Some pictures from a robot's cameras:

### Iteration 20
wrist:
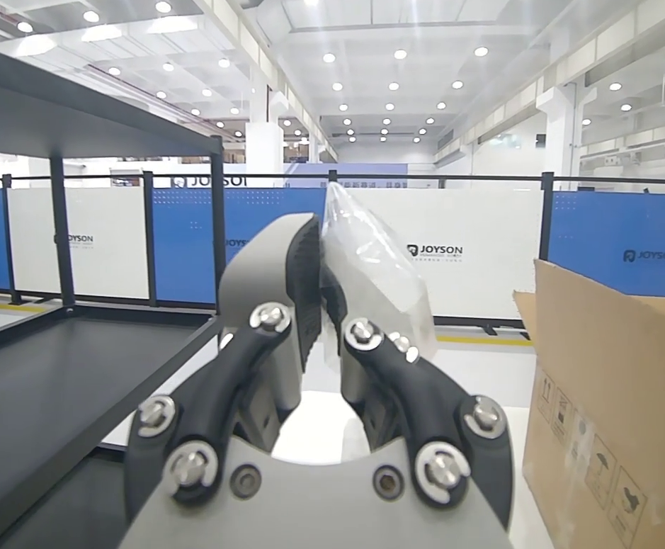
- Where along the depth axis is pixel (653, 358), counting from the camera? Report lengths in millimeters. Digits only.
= 213
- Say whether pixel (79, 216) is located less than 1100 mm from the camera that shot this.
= no
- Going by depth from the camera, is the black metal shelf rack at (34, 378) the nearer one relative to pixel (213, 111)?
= yes

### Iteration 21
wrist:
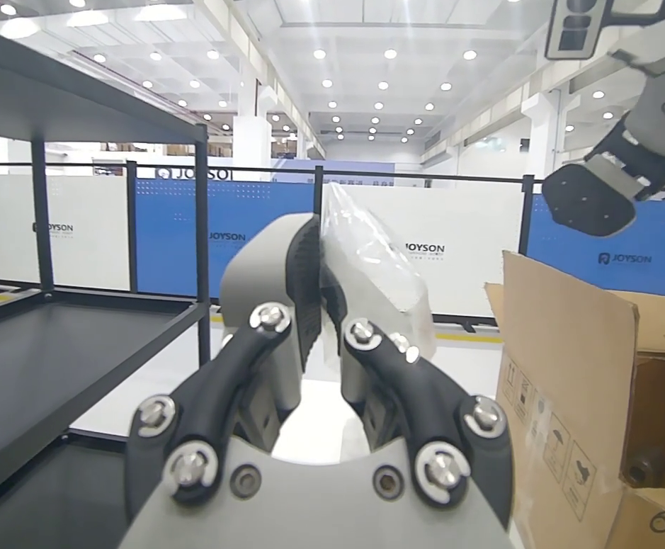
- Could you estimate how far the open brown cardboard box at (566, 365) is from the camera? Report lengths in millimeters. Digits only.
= 287
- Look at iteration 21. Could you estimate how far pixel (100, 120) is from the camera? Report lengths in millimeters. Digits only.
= 423
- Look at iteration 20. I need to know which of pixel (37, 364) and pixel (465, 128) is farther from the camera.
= pixel (465, 128)
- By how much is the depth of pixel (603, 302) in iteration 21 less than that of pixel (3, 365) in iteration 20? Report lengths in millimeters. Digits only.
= 243
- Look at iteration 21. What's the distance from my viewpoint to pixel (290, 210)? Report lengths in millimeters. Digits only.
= 2453
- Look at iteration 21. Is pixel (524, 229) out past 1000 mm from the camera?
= yes
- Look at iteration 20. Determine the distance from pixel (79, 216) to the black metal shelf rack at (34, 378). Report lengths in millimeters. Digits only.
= 2832
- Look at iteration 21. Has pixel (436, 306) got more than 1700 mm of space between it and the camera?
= yes
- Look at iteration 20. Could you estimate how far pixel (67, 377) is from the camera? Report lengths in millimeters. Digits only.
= 442
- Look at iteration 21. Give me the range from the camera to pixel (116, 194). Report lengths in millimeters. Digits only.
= 2494
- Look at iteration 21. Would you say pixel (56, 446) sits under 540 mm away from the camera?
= no
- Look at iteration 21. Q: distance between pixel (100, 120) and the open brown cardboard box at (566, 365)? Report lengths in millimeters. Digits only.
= 600
